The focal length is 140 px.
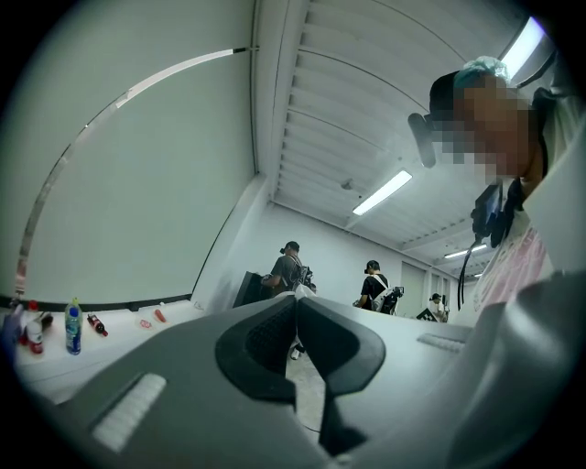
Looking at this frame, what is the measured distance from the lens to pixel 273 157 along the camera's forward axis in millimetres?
2012

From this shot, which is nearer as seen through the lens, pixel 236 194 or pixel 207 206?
pixel 207 206

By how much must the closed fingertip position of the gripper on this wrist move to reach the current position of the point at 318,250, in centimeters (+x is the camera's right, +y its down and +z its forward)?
(54.6, 38.2, 308.4)

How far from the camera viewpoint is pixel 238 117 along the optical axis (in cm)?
110.4

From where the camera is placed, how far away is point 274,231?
312.5 cm

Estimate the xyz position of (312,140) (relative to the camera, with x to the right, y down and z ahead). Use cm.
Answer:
(26.3, -132.1, 178.6)

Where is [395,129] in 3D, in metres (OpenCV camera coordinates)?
(1.204, -1.227, 1.217)

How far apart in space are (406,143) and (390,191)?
2.241 feet

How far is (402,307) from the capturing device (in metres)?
3.22

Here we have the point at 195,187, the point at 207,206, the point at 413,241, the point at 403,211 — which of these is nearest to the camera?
the point at 195,187

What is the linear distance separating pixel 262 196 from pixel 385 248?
3666 millimetres

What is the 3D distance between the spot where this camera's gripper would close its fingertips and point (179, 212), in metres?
1.24

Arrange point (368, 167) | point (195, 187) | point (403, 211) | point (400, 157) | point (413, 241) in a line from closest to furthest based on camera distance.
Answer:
point (195, 187), point (400, 157), point (368, 167), point (403, 211), point (413, 241)

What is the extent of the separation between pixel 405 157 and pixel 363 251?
2530 mm

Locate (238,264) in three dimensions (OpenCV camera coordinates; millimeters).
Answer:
(-1058, 614, 2486)

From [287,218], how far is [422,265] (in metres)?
4.86

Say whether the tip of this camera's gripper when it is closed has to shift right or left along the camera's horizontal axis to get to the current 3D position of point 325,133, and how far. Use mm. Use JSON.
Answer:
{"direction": "right", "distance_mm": 410}

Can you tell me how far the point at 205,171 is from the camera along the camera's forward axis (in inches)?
41.41

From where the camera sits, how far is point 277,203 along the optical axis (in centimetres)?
334.5

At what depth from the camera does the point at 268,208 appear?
326.9 centimetres

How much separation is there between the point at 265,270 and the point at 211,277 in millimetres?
1322

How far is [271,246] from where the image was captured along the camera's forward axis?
3.00 meters

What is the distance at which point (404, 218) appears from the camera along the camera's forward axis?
8.316 ft

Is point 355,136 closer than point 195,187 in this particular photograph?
No

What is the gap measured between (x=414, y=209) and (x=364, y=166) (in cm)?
141.2

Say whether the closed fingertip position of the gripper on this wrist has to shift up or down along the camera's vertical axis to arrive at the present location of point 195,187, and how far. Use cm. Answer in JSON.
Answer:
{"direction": "up", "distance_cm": 43.3}

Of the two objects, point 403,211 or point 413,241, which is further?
point 413,241
